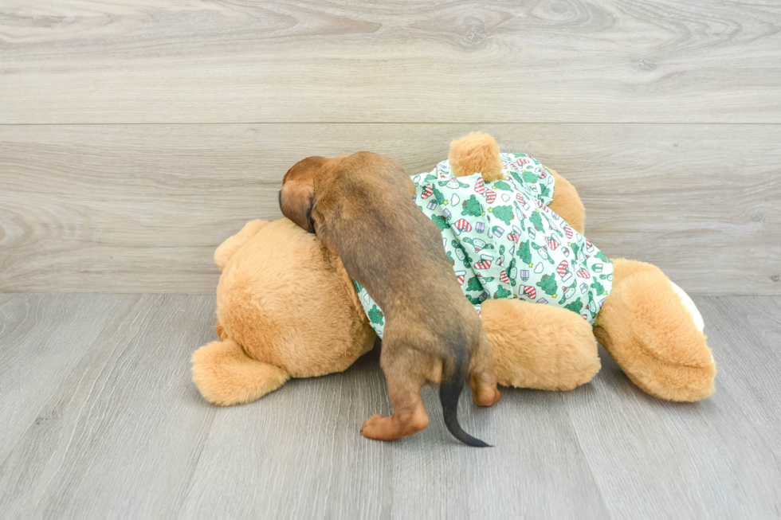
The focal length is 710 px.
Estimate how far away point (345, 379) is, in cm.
67.0
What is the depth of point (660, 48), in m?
0.699
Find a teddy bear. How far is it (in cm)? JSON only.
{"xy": [519, 324], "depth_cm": 60.2}
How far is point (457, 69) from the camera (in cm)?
71.0
